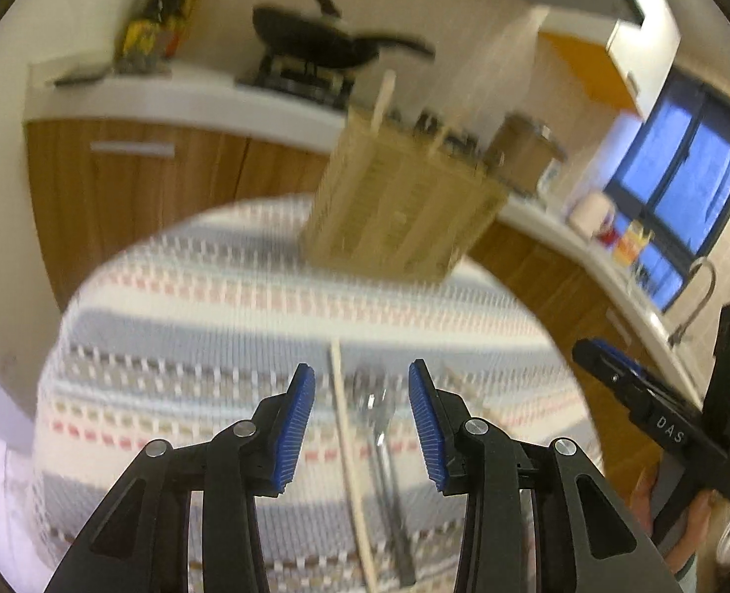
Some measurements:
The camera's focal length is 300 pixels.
[request] Is pixel (399, 547) at less than 3.6 in from the camera? Answer yes or no.
[reply] no
[request] Is pixel (585, 389) at less than 10 in from the camera? Answer yes or no.
[reply] no
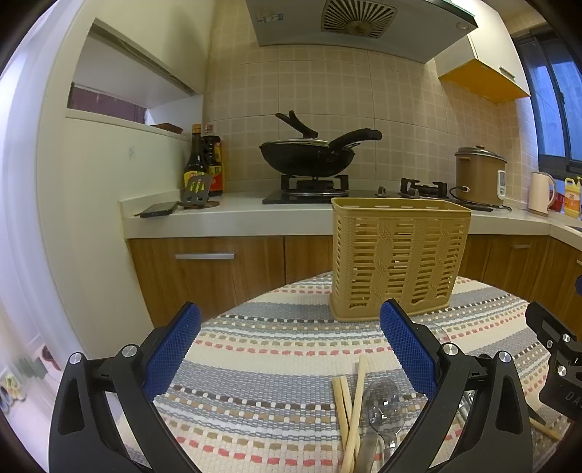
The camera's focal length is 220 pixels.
[request] Is pixel (339, 291) at less than 5 in from the camera? Answer yes or no.
[reply] no
[request] Is pixel (372, 220) at less than 10 in from the camera? Answer yes or no.
[reply] yes
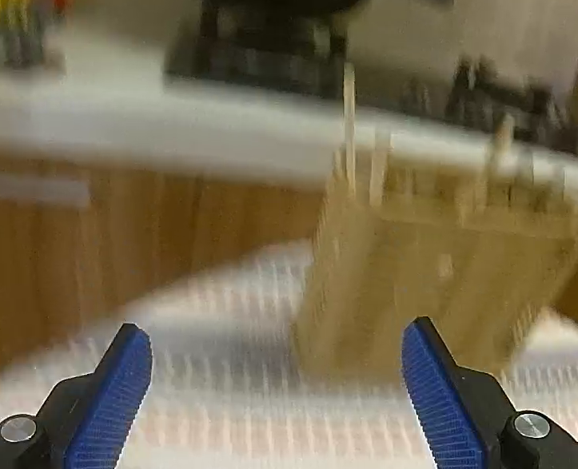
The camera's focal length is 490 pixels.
[request] Is pixel (289, 109) at less than 40 in from the camera? Answer yes or no.
[reply] yes
[request] Is pixel (249, 233) at less than 12 in from the camera? Answer yes or no.
[reply] no
